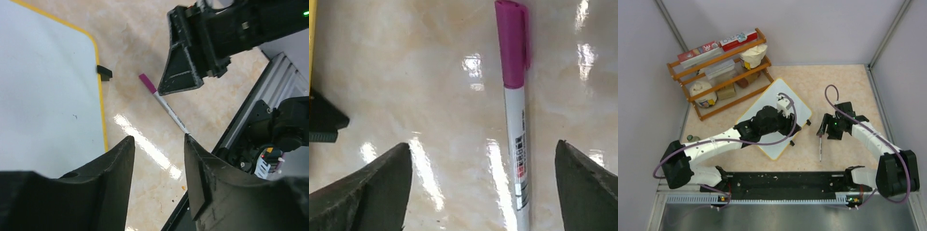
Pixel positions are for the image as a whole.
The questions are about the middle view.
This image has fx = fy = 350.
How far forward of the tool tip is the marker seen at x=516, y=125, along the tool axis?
Roughly 3.2 centimeters.

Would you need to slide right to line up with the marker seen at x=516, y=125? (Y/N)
Y.

